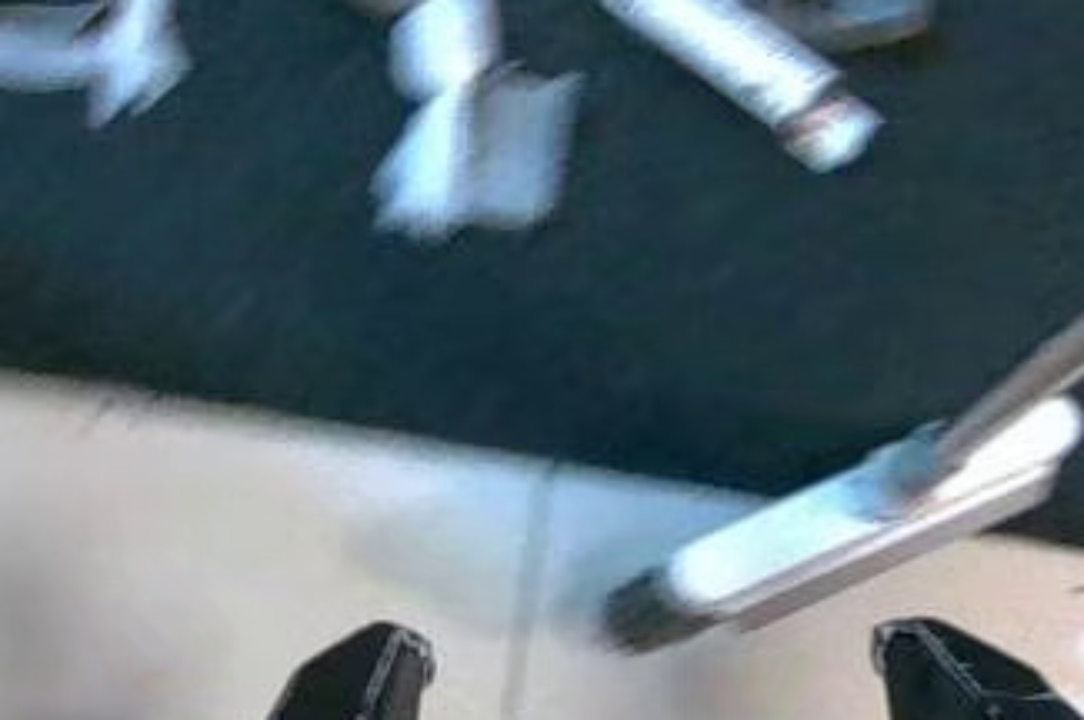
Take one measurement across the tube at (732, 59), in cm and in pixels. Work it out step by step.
Physical span: about 4.8 cm
Opposite edges: (712, 86), (765, 17)
Span in pixels = sqrt((765 - 712)^2 + (86 - 17)^2) = 87 px
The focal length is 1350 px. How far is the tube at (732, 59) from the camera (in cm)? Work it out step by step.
Distance from the camera = focal length * physical span / span in pixels = 1350 * 4.8 / 87 = 74.5 cm
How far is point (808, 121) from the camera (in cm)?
77.1
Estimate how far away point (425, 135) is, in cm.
77.6
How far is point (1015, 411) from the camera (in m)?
0.503
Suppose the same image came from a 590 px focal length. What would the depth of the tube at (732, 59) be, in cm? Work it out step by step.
Distance from the camera = focal length * physical span / span in pixels = 590 * 4.8 / 87 = 32.6 cm
